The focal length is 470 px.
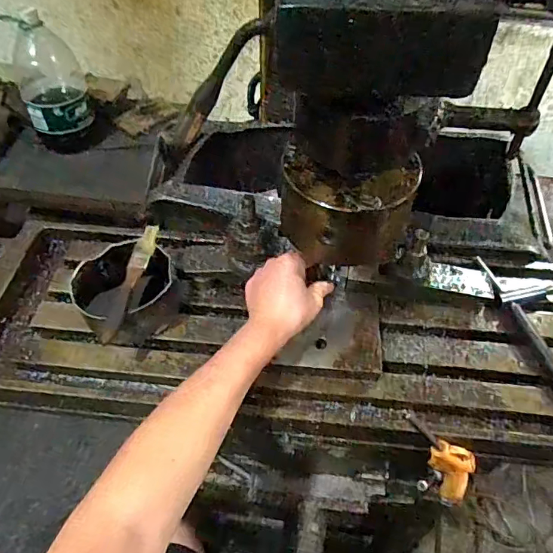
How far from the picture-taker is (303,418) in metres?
0.479

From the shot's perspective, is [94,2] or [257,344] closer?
[257,344]

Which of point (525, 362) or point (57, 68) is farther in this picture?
point (57, 68)

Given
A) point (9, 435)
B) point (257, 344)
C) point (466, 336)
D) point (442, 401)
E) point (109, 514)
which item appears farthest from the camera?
point (9, 435)

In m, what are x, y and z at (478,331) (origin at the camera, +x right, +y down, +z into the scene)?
(0.235, 0.063, 0.550)

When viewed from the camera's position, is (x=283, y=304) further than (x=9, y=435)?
No

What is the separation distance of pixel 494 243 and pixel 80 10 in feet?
5.234

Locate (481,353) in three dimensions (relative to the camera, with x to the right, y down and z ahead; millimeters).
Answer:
(226, 84, 520)

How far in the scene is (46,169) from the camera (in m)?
1.391

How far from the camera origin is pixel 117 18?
5.102 ft

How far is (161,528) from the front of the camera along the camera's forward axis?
319mm

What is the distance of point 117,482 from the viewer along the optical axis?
0.312 m

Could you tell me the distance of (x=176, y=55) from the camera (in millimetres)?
1540

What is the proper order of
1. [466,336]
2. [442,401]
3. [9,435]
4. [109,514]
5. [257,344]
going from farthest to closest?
1. [9,435]
2. [466,336]
3. [442,401]
4. [257,344]
5. [109,514]

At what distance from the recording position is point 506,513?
48.46 inches

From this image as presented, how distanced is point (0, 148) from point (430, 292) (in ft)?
4.798

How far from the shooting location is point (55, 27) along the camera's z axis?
5.343 feet

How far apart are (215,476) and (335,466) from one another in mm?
160

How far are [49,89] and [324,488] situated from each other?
1.299 m

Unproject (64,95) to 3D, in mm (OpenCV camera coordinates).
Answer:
(-608, -519, 1358)

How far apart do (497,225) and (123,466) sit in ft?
1.705

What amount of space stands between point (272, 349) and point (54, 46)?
1.258 metres

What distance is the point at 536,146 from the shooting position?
1706mm
